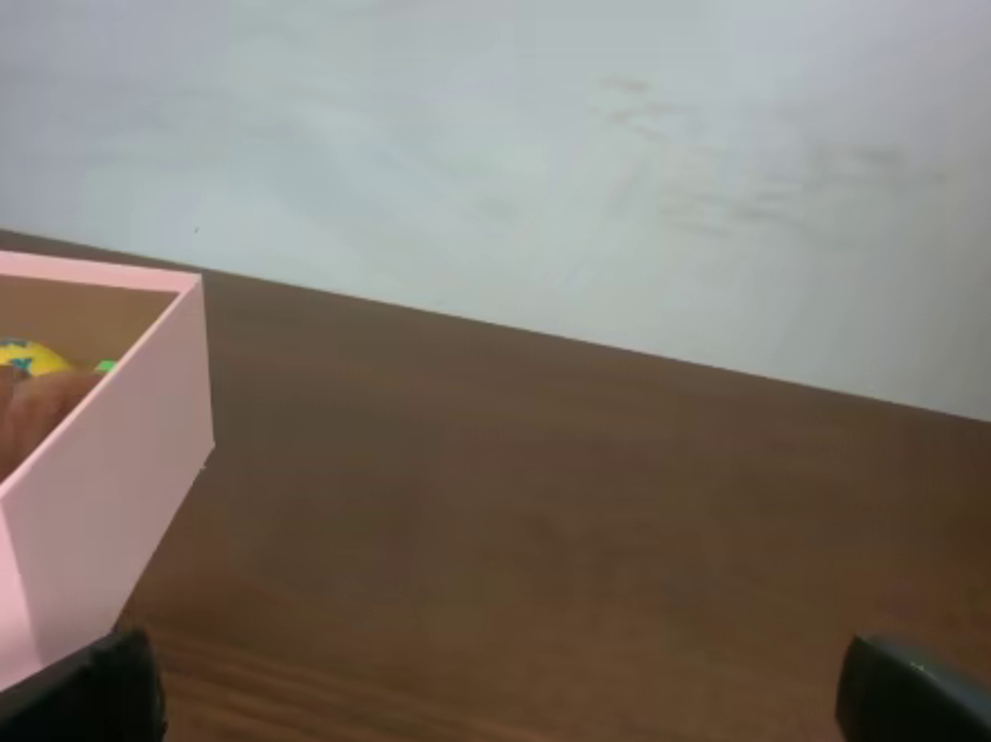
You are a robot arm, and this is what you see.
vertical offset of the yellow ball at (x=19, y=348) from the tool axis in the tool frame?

Down: 5.1cm.

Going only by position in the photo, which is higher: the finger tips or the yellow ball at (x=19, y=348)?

The yellow ball at (x=19, y=348).

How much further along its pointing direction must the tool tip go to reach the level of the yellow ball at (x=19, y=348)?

About 25.5cm.

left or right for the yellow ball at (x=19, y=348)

Left.

